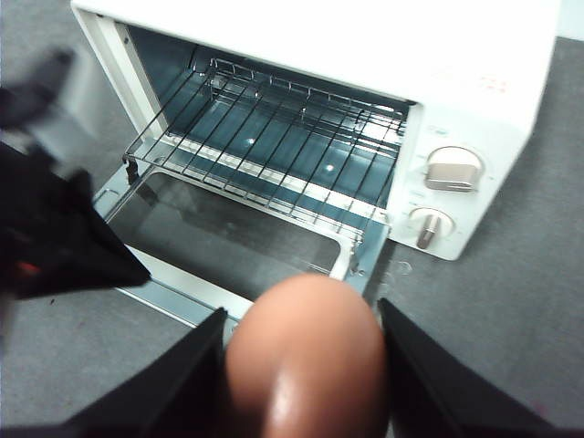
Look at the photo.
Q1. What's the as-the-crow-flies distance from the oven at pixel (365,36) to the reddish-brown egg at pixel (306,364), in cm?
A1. 26.5 centimeters

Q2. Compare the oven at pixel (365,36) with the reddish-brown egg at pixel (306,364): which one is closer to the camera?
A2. the reddish-brown egg

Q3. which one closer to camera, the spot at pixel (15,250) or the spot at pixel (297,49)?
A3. the spot at pixel (15,250)

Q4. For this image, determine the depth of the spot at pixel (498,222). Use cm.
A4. 44.2 centimeters

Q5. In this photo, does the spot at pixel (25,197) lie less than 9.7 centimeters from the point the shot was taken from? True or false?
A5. false

